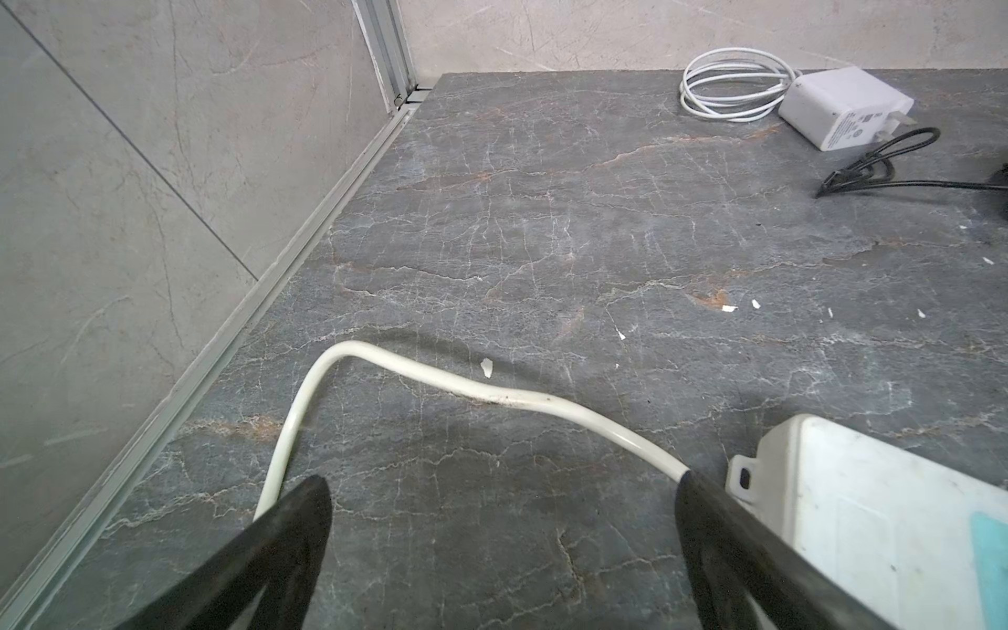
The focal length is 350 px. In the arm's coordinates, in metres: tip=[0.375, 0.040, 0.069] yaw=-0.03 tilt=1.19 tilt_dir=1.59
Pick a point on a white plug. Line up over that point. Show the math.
White plug: pixel (845, 110)
Going straight down, the gripper lands at: (517, 540)
Error right in the image ≈ 0.229 m
Error up in the image ≈ 0.213 m
Image right, in the arm's axes = (cos(yaw), sin(yaw)) = (cos(-0.03), sin(-0.03)) = (1.000, -0.030)
Image up, in the arm's axes = (-sin(yaw), cos(yaw)) = (0.030, 1.000)
Move = error right × image right + error up × image up = 0.229 × (1.000, -0.030) + 0.213 × (0.030, 1.000) = (0.235, 0.206) m
Goal = tip + move = (0.375, 0.040) + (0.235, 0.206) = (0.610, 0.246) m
Length of the move = √(0.235² + 0.206²) = 0.313 m
Lined up before moving (within 0.02 m)? 0.313 ≥ 0.02, so no
